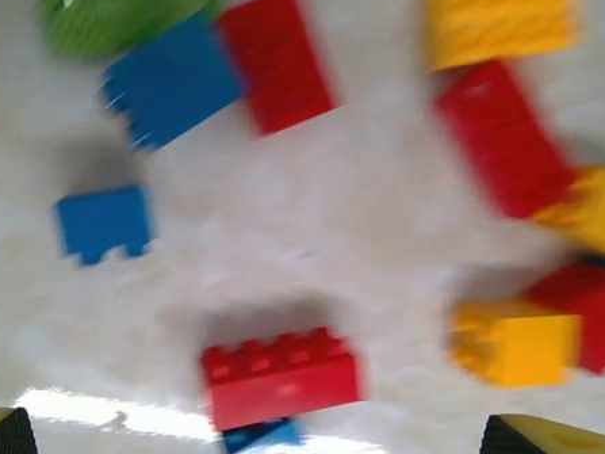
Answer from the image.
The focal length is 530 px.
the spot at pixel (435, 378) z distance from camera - 26cm
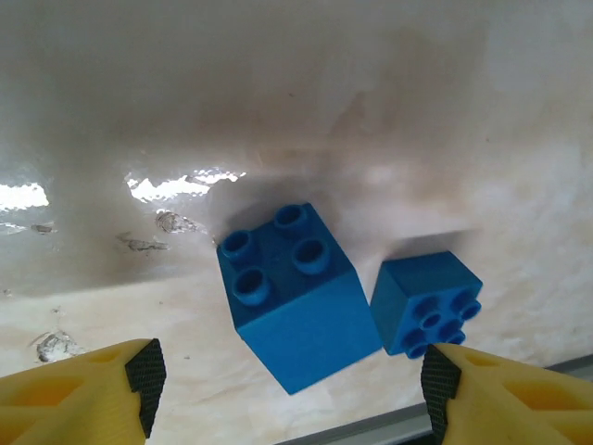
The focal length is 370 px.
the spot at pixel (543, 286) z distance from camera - 18cm
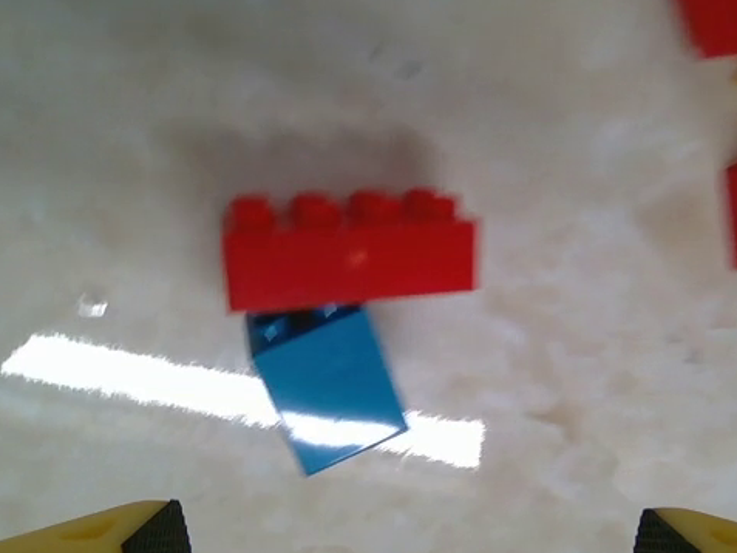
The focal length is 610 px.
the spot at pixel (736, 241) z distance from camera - 21cm
